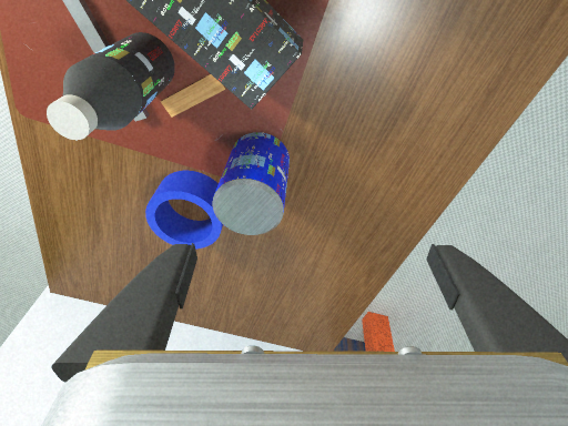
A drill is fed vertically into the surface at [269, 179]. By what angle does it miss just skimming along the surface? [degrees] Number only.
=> 1
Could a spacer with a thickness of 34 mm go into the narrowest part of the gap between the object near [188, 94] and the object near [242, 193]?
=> Yes.
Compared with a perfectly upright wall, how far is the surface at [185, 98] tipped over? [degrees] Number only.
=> 90
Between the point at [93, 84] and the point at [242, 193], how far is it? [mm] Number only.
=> 151
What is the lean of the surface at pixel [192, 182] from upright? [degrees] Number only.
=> 0
